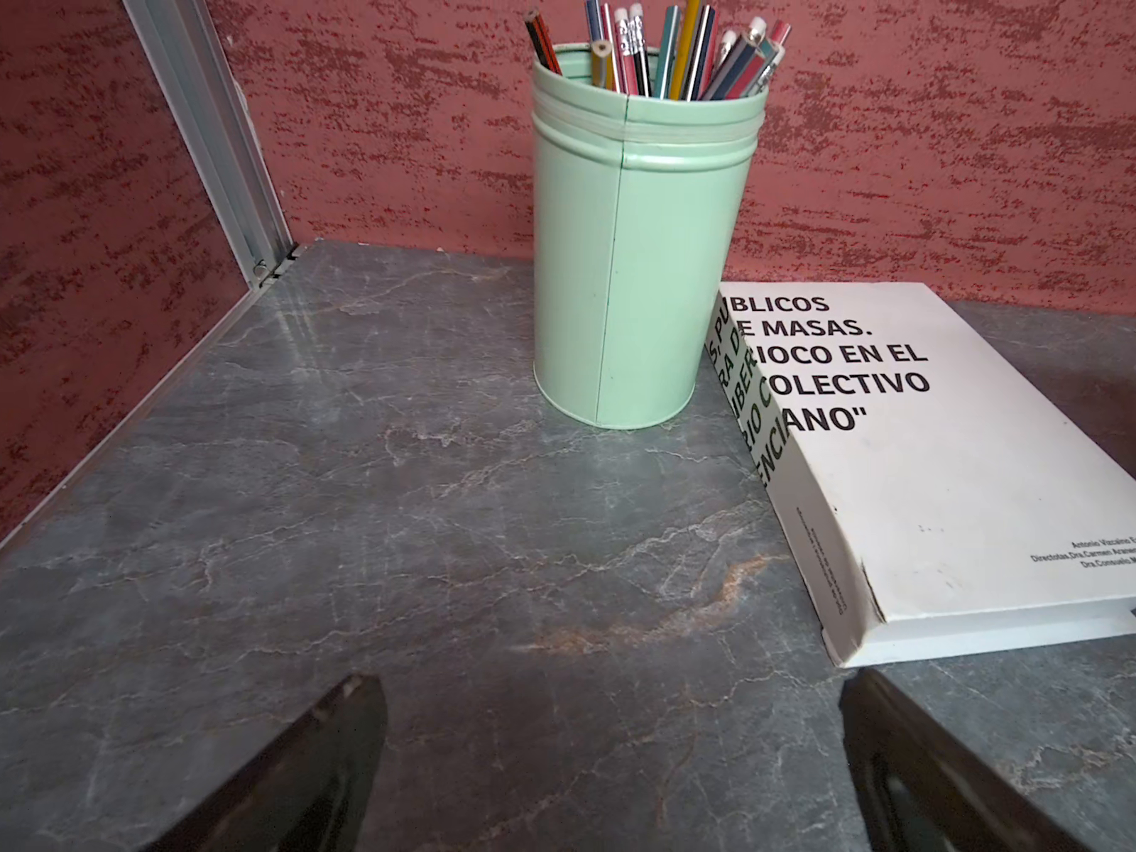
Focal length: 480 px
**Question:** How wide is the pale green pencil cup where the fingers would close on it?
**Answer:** 3.6 in

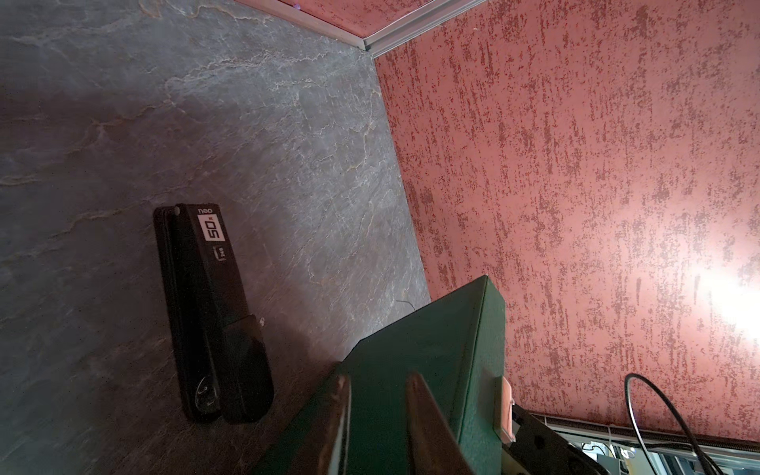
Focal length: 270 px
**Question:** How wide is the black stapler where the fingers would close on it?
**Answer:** 2.2 in

